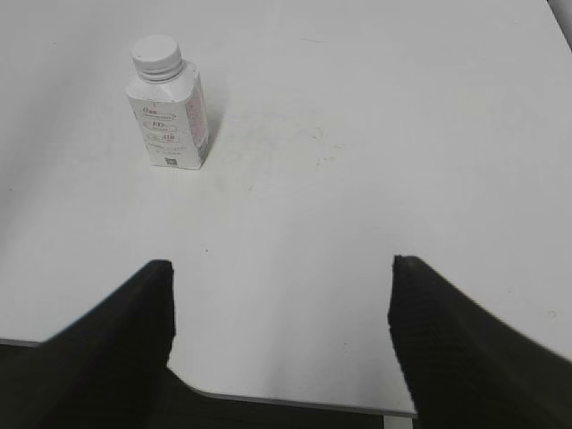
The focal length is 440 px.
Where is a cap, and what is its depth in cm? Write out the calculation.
Location: (157, 60)
Opposite edges: (134, 62), (180, 53)
Size in the image = √((180 − 134)² + (62 − 53)²) = 47 px
Physical size ≈ 3.7 cm
Depth = focal length × physical size ÷ size in the image = 440 × 3.7 ÷ 47 = 34.6 cm
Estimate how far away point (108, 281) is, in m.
0.370
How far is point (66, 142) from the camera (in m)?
0.468
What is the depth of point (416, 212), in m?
0.408
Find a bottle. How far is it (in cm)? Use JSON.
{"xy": [164, 91], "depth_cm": 37.2}
